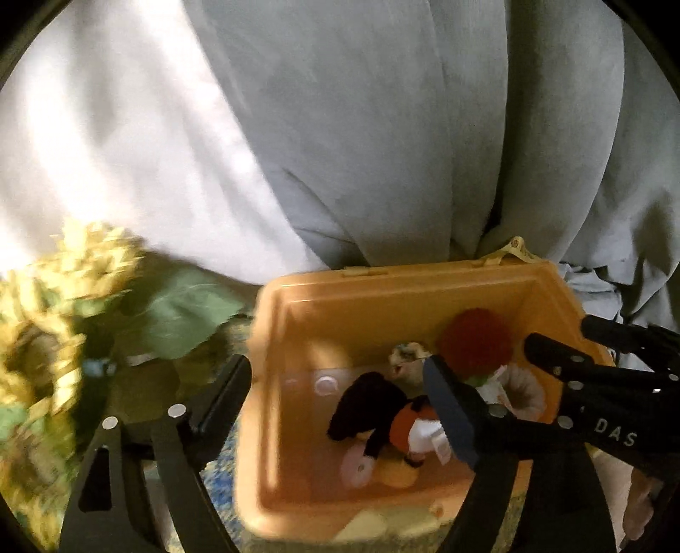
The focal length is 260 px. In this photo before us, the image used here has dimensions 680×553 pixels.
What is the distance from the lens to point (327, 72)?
0.097 metres

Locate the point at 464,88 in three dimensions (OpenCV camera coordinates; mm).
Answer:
(76, -119, 107)

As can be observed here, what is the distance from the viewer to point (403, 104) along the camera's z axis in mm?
107

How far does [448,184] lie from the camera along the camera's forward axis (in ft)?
0.523

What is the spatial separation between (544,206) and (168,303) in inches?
12.61

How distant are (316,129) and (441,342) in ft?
0.766

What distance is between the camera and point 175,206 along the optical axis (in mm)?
172

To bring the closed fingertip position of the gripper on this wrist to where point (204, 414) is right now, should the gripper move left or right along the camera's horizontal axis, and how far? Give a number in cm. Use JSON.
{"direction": "left", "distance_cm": 4.2}

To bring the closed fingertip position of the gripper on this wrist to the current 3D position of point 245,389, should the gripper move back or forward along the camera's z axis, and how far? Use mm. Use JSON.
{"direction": "back", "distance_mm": 32}

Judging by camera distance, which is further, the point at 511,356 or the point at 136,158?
the point at 511,356

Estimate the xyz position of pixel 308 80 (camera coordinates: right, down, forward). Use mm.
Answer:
(-15, -107, 102)

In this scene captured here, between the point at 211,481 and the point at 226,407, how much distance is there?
23.3cm

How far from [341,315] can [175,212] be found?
0.557 ft

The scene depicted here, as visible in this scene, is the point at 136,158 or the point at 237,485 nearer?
the point at 237,485

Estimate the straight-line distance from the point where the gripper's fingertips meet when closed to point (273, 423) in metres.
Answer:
0.064

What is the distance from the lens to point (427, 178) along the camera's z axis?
0.150 m

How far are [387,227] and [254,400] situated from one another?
0.489ft

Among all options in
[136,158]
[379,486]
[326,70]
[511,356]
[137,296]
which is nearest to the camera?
[326,70]

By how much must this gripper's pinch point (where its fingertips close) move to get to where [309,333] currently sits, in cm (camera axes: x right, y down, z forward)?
(-2.7, 0.9, 12.0)

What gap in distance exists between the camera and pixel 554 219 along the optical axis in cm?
17.0

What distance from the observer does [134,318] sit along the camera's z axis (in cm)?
15.9

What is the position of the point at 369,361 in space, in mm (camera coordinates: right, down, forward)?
(38, 84, 293)

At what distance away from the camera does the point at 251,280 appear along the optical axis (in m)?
0.253

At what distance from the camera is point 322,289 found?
219 mm

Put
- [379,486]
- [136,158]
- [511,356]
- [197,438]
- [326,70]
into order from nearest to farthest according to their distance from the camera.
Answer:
1. [197,438]
2. [326,70]
3. [136,158]
4. [379,486]
5. [511,356]

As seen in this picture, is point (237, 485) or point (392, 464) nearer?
point (237, 485)

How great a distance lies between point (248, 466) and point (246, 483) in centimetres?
1.1
